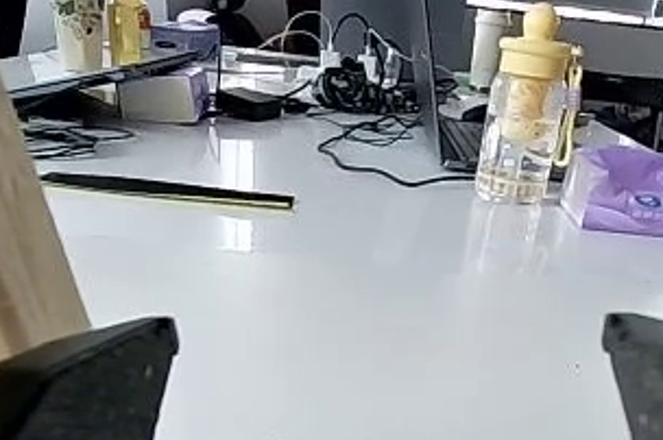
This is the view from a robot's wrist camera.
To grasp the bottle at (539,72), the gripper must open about 78 mm.
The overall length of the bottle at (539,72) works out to 185 mm.
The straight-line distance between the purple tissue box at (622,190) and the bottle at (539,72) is 139 mm.
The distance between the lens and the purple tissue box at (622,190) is 624 mm.
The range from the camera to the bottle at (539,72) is 637 mm.
